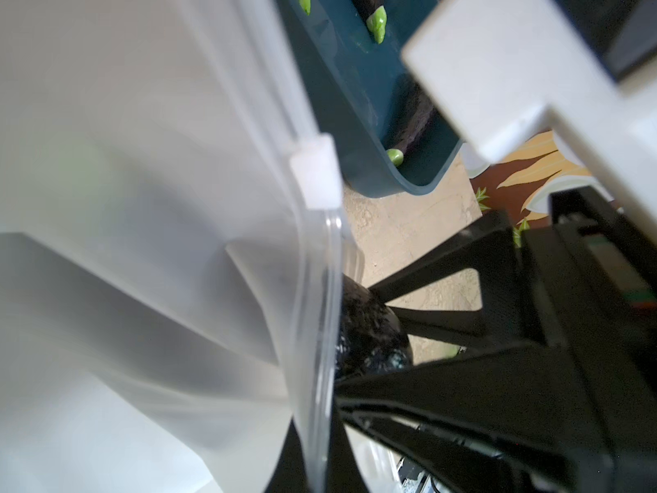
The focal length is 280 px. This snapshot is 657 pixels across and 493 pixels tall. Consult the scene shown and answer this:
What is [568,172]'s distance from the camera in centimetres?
45.8

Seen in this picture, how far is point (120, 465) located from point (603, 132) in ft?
0.79

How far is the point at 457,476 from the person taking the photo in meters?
0.09

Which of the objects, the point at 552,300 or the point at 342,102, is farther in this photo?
the point at 342,102

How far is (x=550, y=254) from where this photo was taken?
0.09 m

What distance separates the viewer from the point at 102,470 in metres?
0.15

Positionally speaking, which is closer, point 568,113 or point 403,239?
point 568,113

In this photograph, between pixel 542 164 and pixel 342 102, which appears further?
pixel 542 164

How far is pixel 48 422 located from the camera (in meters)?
0.14

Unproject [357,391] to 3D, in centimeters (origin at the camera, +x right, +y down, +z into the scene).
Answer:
(0.9, 4.4, 9.1)

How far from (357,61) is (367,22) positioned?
2.23 inches

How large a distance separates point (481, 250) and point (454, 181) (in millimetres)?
391

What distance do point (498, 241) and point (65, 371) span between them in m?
0.22

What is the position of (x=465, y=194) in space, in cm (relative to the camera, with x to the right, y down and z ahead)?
(23.3, -8.3, 47.9)

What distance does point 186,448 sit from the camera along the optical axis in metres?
0.18

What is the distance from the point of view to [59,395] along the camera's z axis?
145mm

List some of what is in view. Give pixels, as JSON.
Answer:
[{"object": "slider", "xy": [315, 177]}]

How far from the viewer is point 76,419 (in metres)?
0.15
